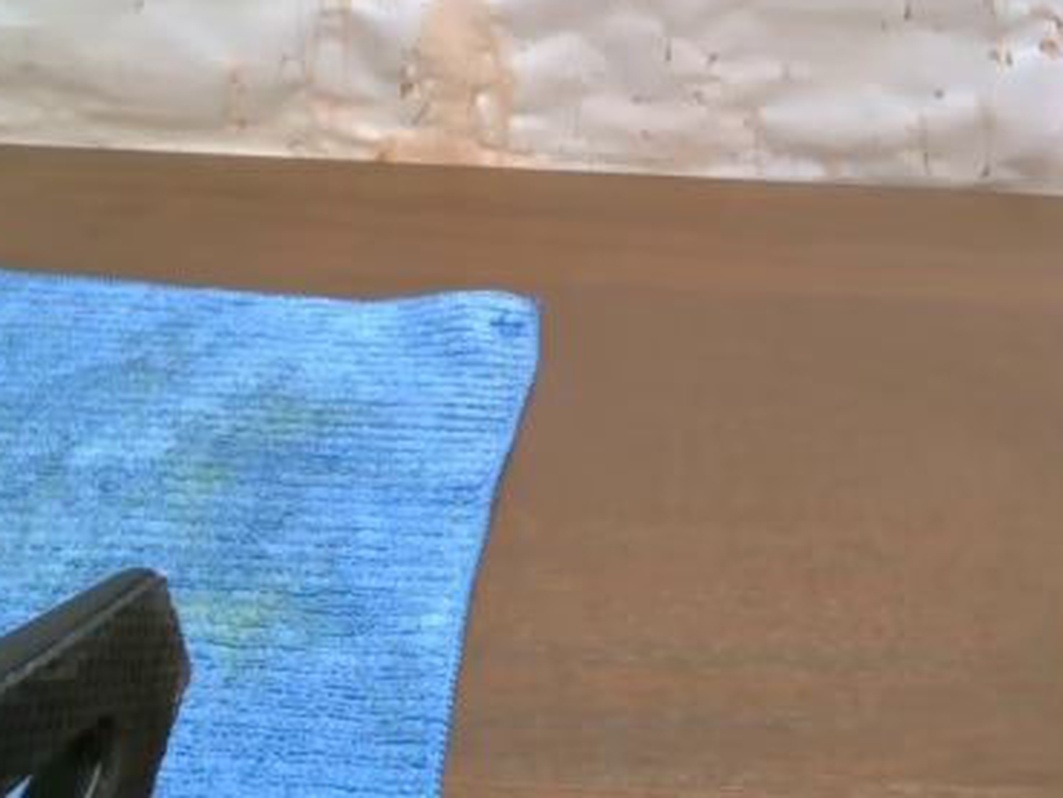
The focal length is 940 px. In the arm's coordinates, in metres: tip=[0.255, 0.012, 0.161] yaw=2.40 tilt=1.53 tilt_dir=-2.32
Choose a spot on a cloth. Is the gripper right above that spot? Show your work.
Cloth: pixel (142, 485)
Going straight down, the gripper lands: below the image
Gap right in the image: about -0.180 m
Gap up in the image: about 0.192 m
Image right, in the arm's axes = (cos(yaw), sin(yaw)) = (cos(2.40), sin(2.40)) = (-0.737, 0.675)
Image up, in the arm's axes = (-sin(yaw), cos(yaw)) = (-0.675, -0.737)
Move = gap right * image right + gap up * image up = -0.180 * (-0.737, 0.675) + 0.192 * (-0.675, -0.737) = (0.003, -0.263) m
Target = tip + move = (0.255, 0.012) + (0.003, -0.263) = (0.258, -0.251) m
Length of the move = sqrt(0.003^2 + (-0.263)^2) = 0.263 m
Lined up (within 0.02 m)? 0.263 >= 0.02, so no
